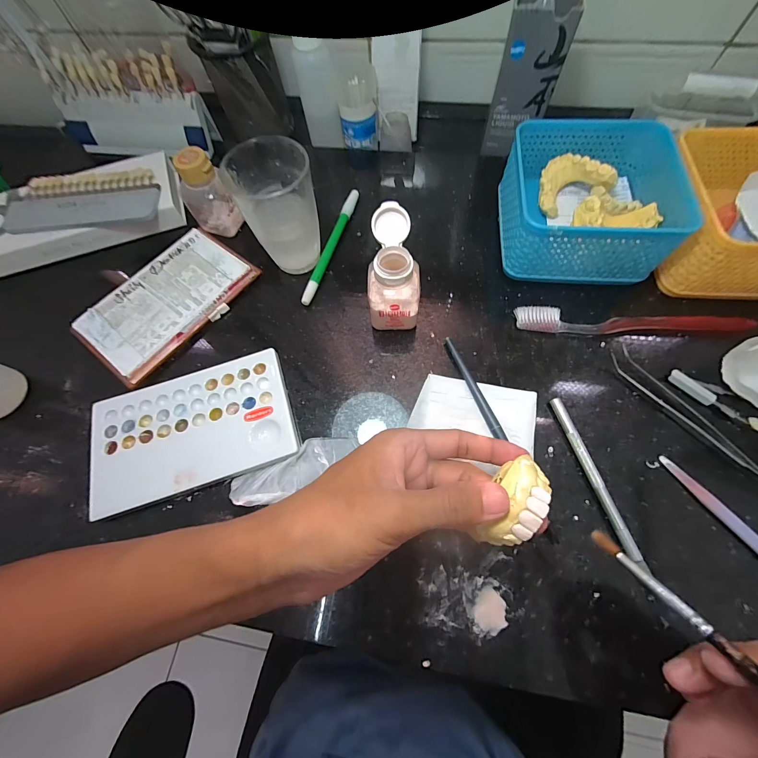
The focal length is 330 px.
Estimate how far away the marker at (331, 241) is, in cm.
32.5
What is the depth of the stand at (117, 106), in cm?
36.9
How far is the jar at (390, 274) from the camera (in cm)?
26.8
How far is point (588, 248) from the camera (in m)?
0.260
